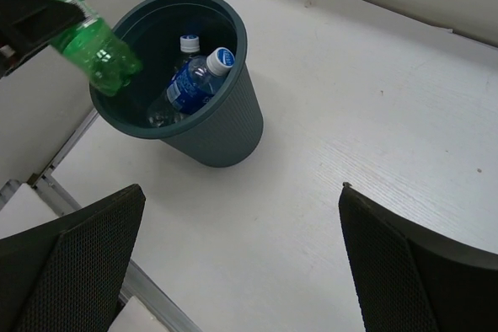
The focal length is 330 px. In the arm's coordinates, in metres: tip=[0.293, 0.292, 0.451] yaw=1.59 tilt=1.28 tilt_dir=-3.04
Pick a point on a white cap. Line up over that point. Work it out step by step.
White cap: pixel (184, 45)
Where the gripper would land: (320, 259)
Error right in the image ≈ -0.178 m
Error up in the image ≈ 0.317 m
Image right, in the arm's axes = (cos(yaw), sin(yaw)) = (cos(1.59), sin(1.59)) = (-0.019, 1.000)
Image up, in the arm's axes = (-sin(yaw), cos(yaw)) = (-1.000, -0.019)
Move = error right × image right + error up × image up = -0.178 × (-0.019, 1.000) + 0.317 × (-1.000, -0.019) = (-0.314, -0.184) m
Goal = tip + move = (0.293, 0.292) + (-0.314, -0.184) = (-0.021, 0.108) m
Distance to move = √((-0.314)² + (-0.184)²) = 0.364 m
Lined up already (within 0.02 m)? 0.364 ≥ 0.02, so no
